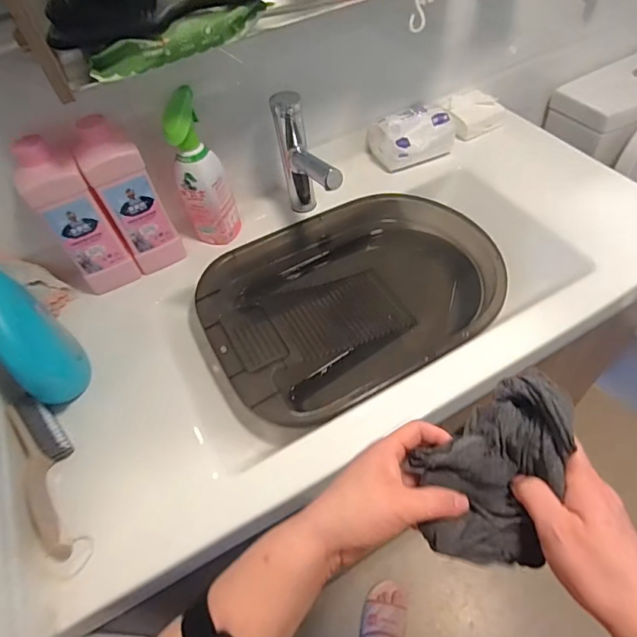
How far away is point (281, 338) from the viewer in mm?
666

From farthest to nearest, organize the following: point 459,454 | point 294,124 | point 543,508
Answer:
point 294,124
point 459,454
point 543,508

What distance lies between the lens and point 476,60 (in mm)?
897

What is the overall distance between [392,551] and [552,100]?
4.147ft

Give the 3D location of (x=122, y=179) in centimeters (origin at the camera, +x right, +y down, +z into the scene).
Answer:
(-26.8, -19.0, 62.0)

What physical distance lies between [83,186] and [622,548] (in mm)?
678

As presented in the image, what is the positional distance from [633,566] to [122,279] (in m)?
0.72

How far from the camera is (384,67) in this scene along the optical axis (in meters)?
0.82

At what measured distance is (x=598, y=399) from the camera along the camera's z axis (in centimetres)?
155.4

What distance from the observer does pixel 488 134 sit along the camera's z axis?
2.949 ft

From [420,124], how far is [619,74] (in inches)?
24.93

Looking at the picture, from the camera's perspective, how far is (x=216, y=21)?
50.0cm

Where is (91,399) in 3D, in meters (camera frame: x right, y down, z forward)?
(-0.309, 0.109, 0.628)

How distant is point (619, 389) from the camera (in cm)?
133.1

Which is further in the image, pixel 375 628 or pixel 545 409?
pixel 375 628

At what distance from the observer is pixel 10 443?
55.4cm

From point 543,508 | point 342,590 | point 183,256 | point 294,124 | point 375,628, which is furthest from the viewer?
point 342,590

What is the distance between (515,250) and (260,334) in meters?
0.45

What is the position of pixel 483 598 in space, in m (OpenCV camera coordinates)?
(0.425, 0.718, 1.164)

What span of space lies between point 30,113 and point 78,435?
450 mm

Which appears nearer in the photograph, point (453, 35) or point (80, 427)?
point (80, 427)

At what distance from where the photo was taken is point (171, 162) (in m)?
0.72

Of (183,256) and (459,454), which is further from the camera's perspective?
(183,256)
